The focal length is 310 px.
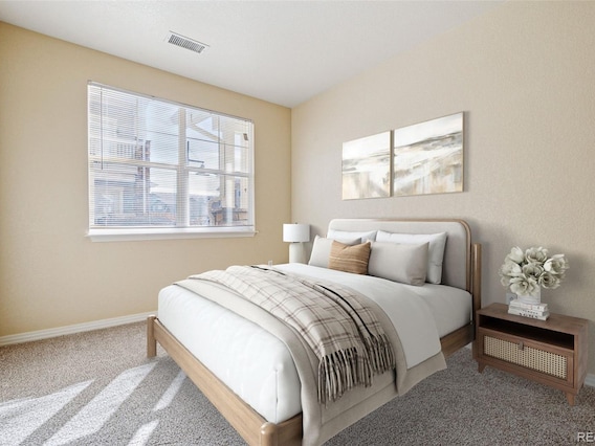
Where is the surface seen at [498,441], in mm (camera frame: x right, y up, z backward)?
(1008, -1096, -1502)

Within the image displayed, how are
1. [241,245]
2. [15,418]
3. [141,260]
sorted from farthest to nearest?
1. [241,245]
2. [141,260]
3. [15,418]

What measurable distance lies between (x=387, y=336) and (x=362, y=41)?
2.69 m

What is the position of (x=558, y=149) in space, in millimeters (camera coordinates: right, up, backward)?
(1871, 528, -2124)

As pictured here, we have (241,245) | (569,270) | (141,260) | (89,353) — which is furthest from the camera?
(241,245)

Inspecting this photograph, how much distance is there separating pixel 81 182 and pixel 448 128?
3.57 m

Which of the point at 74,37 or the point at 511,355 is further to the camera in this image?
the point at 74,37

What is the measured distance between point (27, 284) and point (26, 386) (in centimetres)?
118

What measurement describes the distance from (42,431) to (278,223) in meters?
3.31

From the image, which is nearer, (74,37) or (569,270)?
(569,270)

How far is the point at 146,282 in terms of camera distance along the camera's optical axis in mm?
3528

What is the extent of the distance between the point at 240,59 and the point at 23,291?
120 inches

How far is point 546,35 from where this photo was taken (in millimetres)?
2171

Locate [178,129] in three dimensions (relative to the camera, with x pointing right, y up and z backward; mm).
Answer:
(-1426, 1129, -3773)

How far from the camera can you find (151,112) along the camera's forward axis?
11.7 feet

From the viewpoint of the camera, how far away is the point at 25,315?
2.91 metres

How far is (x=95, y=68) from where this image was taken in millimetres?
3219

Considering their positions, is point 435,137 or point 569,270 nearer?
point 569,270

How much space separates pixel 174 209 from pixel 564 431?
3818 mm

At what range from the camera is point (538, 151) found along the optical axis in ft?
7.28

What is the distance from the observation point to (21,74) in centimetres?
288

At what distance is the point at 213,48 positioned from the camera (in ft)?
10.2

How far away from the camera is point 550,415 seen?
5.58ft
